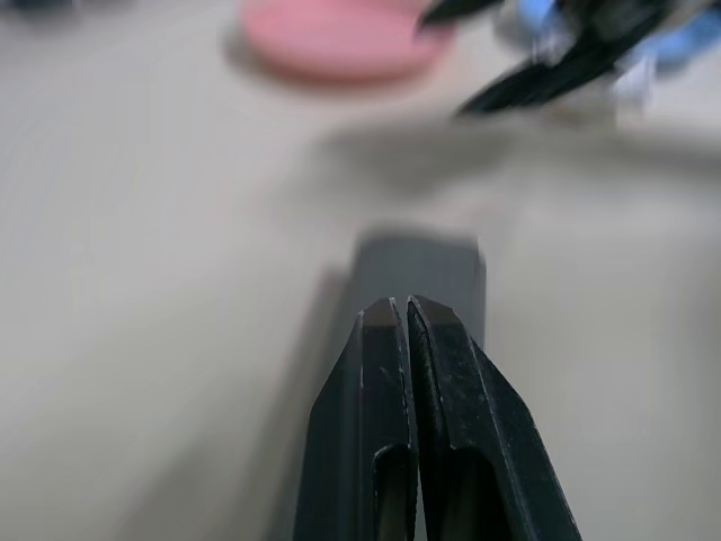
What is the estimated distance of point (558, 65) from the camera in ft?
0.738

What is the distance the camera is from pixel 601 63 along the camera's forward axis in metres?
0.223

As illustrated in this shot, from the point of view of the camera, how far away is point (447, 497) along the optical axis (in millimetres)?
60

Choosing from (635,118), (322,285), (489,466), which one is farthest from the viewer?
(635,118)

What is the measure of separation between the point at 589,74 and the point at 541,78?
25mm

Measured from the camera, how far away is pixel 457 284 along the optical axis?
0.569 feet

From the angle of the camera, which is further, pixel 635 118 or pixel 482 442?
pixel 635 118

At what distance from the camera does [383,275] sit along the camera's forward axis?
17.5 centimetres

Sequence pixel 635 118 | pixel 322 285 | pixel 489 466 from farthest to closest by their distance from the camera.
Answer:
1. pixel 635 118
2. pixel 322 285
3. pixel 489 466

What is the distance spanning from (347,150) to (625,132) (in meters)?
0.204

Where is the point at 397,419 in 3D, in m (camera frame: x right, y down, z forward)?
(0.005, 0.020, 0.061)

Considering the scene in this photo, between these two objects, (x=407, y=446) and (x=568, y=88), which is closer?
(x=407, y=446)

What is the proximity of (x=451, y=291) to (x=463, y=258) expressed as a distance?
19 mm

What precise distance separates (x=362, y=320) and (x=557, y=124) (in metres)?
0.297

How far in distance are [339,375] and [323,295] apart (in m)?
0.134

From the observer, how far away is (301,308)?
197mm

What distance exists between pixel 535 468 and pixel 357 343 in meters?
0.032

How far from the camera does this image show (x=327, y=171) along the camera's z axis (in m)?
0.265

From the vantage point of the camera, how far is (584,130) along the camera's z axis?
1.029ft

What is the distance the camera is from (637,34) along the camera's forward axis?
220mm

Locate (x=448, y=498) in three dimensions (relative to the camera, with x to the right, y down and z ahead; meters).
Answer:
(0.012, 0.031, 0.060)

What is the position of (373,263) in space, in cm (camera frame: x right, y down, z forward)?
(0.5, -0.4, 18.0)

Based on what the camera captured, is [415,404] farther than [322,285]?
No
